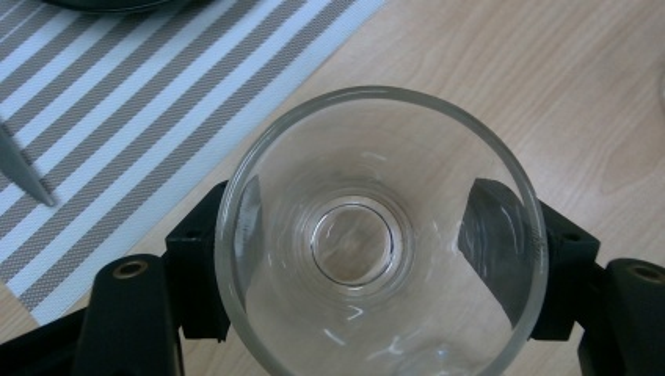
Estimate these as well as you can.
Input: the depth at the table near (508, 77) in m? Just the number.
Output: 0.21
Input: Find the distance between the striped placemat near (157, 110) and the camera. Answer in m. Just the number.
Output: 0.21
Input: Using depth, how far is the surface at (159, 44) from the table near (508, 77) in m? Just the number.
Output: 0.22
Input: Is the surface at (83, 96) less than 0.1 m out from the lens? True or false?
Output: False
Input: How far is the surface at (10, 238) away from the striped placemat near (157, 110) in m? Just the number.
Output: 0.11
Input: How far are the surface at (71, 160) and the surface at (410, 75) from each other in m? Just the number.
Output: 0.21
